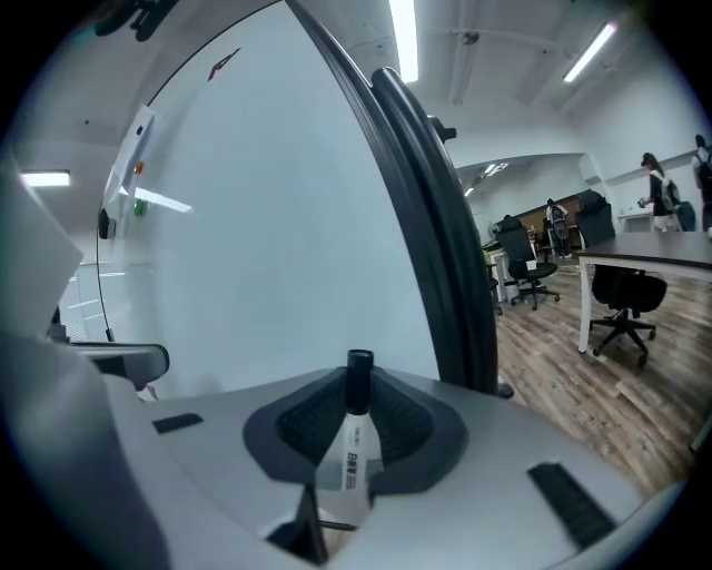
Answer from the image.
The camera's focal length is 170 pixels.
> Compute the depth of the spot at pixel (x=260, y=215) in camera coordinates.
112 millimetres
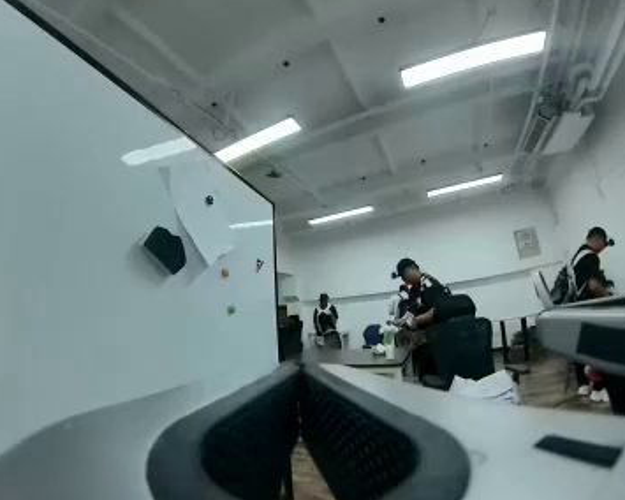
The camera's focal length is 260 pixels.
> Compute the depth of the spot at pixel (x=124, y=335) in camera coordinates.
465 millimetres
